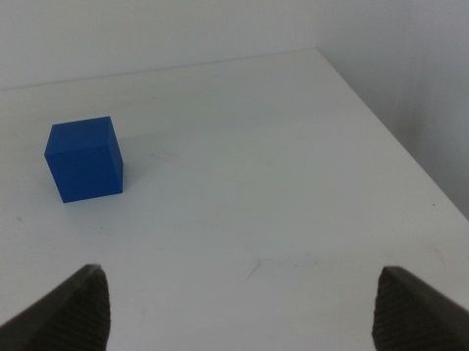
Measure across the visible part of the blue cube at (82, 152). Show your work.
True size: about 7.1 cm
Opposite edges: (77, 120), (90, 198)
Apparent size = sqrt((90 - 77)^2 + (198 - 120)^2) = 79 px
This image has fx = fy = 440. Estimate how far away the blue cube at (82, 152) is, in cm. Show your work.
Depth = focal length * true size / apparent size = 440 * 7.1 / 79 = 39.5 cm
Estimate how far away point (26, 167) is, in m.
0.443
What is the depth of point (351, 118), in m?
0.463
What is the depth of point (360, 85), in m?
0.670
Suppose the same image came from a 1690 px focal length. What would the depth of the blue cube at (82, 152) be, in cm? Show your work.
Depth = focal length * true size / apparent size = 1690 * 7.1 / 79 = 151.9 cm
